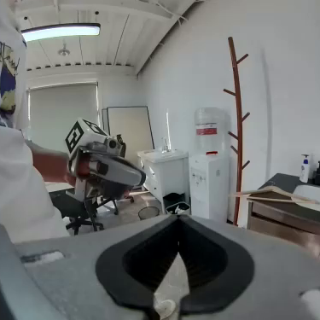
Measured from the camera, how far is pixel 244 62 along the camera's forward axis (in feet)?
2.437

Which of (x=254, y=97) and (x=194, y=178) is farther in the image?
(x=194, y=178)

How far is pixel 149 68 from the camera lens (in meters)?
2.547

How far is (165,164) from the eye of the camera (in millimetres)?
1674

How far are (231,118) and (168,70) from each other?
1.490m

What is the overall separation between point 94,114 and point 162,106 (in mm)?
1893

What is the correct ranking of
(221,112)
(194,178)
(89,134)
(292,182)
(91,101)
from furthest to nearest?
(91,101)
(194,178)
(221,112)
(292,182)
(89,134)

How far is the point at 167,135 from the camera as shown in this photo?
2.253m

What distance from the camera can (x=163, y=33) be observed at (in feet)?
5.161

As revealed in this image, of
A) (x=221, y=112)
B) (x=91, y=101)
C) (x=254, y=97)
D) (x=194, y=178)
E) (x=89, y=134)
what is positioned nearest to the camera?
(x=89, y=134)

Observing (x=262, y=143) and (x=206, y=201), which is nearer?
(x=262, y=143)

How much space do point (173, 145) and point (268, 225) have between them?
179.2 centimetres

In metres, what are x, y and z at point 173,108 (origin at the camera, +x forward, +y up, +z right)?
(1.912, 0.802, 0.202)

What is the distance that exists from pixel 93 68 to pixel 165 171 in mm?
3191

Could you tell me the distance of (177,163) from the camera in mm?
1730

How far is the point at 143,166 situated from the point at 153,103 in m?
1.392

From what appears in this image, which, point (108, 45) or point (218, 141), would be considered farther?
point (108, 45)

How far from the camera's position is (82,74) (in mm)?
2675

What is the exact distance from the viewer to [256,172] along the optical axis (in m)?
0.881

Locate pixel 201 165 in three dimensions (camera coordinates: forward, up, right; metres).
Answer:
(1.113, -0.057, 0.364)

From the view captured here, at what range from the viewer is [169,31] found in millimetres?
1602

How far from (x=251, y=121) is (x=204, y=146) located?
1.533 feet

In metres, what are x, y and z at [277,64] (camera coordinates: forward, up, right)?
(0.520, 0.654, 0.788)
